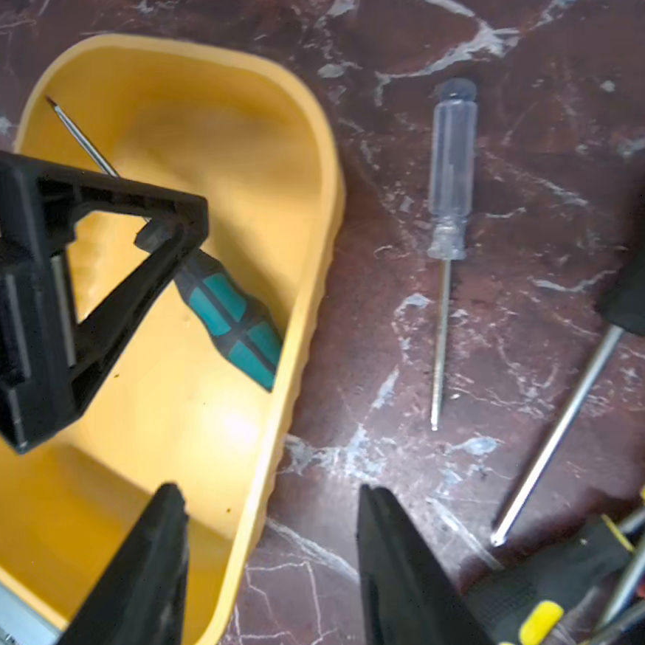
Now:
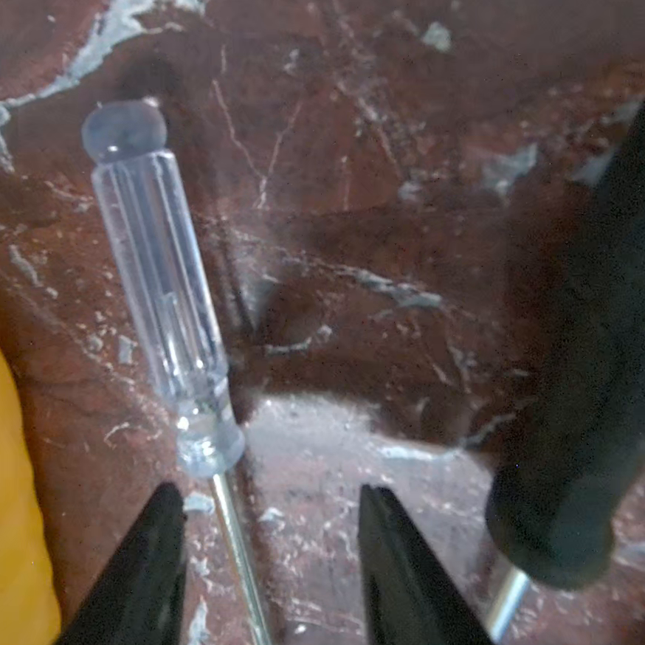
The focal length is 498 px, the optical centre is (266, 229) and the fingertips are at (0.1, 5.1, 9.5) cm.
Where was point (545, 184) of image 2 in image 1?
out of view
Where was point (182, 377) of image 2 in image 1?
[445, 209]
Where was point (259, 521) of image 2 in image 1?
[451, 316]
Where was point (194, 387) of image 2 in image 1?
[449, 215]
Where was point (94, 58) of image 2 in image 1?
[442, 65]
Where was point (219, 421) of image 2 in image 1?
[459, 234]
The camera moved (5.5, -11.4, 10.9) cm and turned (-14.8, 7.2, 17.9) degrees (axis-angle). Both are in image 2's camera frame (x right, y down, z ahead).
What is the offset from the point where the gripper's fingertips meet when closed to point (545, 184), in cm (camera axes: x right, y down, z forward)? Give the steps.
Match in image 1: out of view, so can't triangulate
Depth by eye: about 9.0 cm
Right of the camera = (x - centre x) * depth / focal length = (545 - 266) * 9.0 / 498 = 5.0 cm
Down from the camera = (y - centre y) * depth / focal length = (184 - 229) * 9.0 / 498 = -0.8 cm
From the fingertips = (right, down, depth) - fingertips = (5.0, -0.8, 9.0) - (0.1, 5.1, 9.5) = (4.9, -5.9, -0.5) cm
Is that point where the fingertips would close? no
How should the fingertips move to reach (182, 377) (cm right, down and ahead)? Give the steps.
Match in image 1: (445, 209)
Lens distortion: small
Corrected for the turn = (445, 209) rotated by (14.8, -7.2, -17.9) degrees = (351, 34)
Shift in y = 34 - 377 = -343 px
Pixels from centre = 34 - 229 = -195 px
Depth = (focal length * move down - pixels from centre * move ahead) / shift = (498 * (-11.4) - (-195) * 10.9) / (-343) = (-5677.2 - (-2125.5)) / (-343) = -3551.7 / (-343) = 10.4 cm
Right of the camera: about -1.7 cm
Down from the camera: about 2.9 cm
From the fingertips = (right, down, depth) - fingertips = (-1.7, 2.9, 10.4) - (0.1, 5.1, 9.5) = (-1.8, -2.2, 0.9) cm
Is that point where the fingertips would close? no
